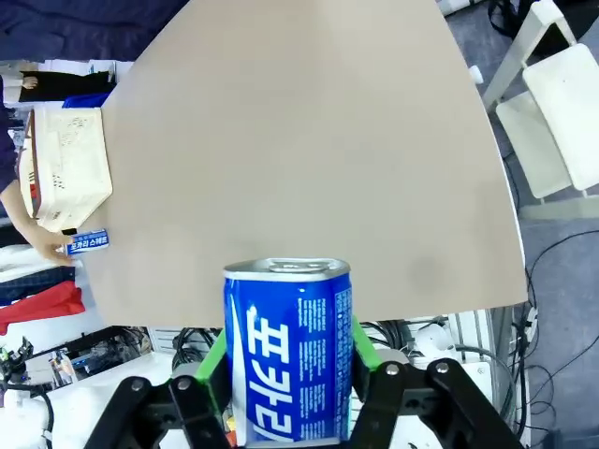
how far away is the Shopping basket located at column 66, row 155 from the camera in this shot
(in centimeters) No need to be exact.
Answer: 66 centimeters.
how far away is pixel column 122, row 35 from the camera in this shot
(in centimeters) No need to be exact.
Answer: 57 centimeters.
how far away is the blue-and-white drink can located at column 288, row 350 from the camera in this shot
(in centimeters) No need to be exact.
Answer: 10 centimeters.
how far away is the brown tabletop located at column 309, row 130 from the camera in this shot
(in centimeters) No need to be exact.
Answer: 40 centimeters.
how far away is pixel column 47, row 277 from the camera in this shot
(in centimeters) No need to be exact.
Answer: 161 centimeters.
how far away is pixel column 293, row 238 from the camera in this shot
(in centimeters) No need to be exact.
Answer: 45 centimeters.
